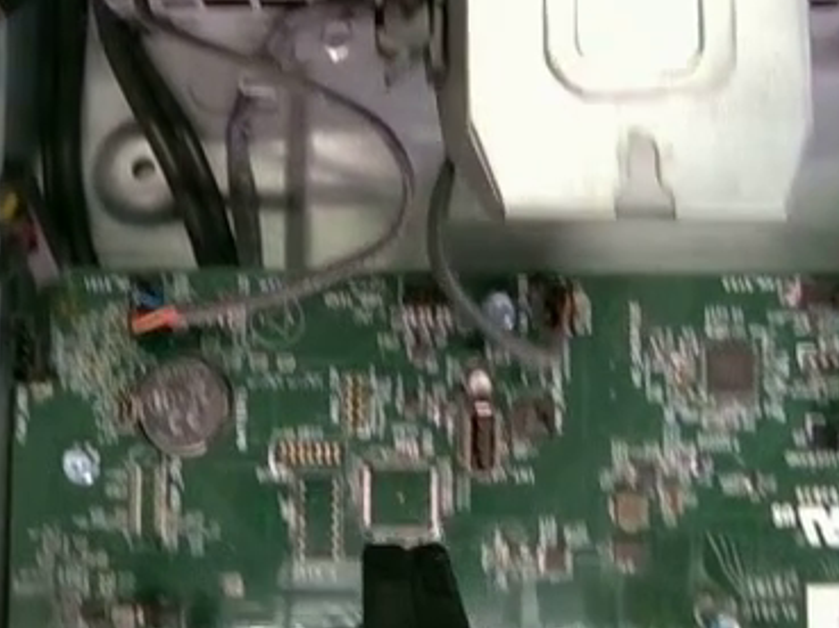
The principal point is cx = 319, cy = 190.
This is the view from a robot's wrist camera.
Tell me the coordinates of the metal bracket in the camera's frame of reference, where the axes are x right, y down, z forward, in millimetres. (43, -24, 125)
What are the camera-frame x, y, z coordinates of the coin battery, in millimetres? The axes are x right, y down, z forward. (-30, 48, 198)
